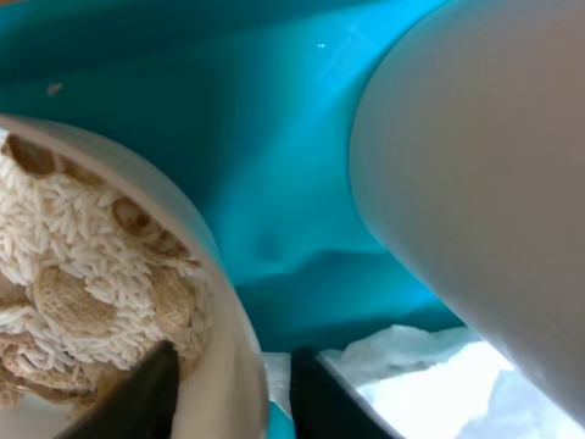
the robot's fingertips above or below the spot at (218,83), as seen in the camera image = below
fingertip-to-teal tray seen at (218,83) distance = 6.8 centimeters
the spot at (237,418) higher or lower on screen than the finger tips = lower
